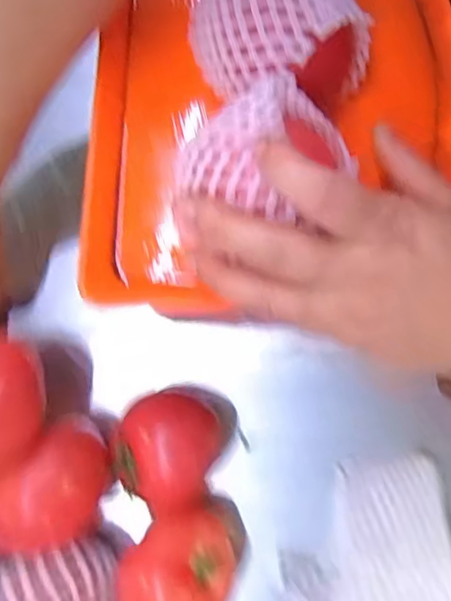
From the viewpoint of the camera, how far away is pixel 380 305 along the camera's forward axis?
231 mm

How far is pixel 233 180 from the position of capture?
23.1 cm

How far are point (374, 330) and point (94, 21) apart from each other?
0.216 m

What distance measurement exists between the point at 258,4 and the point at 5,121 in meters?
0.155

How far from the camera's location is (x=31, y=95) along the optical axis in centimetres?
29.3

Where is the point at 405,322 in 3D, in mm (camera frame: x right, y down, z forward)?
(77, 6, 234)

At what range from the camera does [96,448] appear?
0.398 metres

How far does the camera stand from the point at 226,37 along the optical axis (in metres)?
0.253

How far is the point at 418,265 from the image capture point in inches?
8.66

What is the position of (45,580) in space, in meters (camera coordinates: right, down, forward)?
(-0.101, 0.151, 0.375)

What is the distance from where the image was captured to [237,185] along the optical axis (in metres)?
0.231

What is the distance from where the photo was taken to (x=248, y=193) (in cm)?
23.1

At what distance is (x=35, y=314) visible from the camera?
48.7 cm

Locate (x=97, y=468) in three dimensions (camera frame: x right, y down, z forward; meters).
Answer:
(-0.079, 0.098, 0.394)

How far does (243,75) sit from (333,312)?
0.124 meters
